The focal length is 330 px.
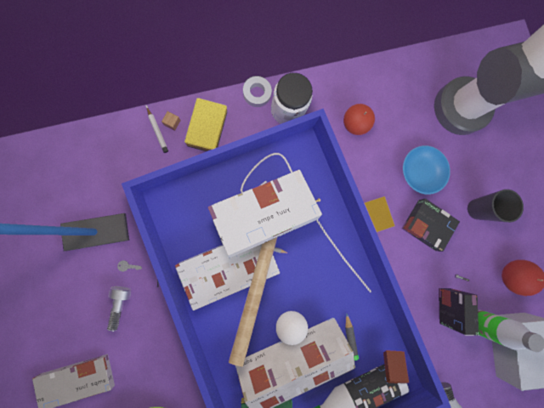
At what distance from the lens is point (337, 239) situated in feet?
2.241

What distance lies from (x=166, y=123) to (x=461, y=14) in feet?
4.825

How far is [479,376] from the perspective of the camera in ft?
2.241

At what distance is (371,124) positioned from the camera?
0.666 metres

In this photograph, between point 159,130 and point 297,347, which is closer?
point 297,347

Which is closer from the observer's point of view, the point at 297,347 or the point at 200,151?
the point at 297,347

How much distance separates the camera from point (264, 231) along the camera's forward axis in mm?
574

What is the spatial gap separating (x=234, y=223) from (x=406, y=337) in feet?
1.339

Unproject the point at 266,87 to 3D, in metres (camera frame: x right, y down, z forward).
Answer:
(-0.012, -0.242, 0.686)

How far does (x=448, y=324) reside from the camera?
656 millimetres

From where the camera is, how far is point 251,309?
22.18 inches

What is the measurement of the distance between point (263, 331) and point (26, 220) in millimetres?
511

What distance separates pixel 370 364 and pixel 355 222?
288 millimetres

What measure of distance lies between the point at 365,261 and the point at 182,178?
0.413m

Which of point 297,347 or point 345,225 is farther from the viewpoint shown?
point 345,225

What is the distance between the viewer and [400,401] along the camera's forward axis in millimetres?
648

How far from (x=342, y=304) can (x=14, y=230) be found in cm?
56.0

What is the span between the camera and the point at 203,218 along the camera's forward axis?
2.180 ft

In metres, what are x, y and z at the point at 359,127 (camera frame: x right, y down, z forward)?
(0.176, -0.154, 0.663)

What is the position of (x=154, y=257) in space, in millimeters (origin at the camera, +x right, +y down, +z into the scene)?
(-208, 94, 580)

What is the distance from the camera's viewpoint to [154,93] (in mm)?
1294
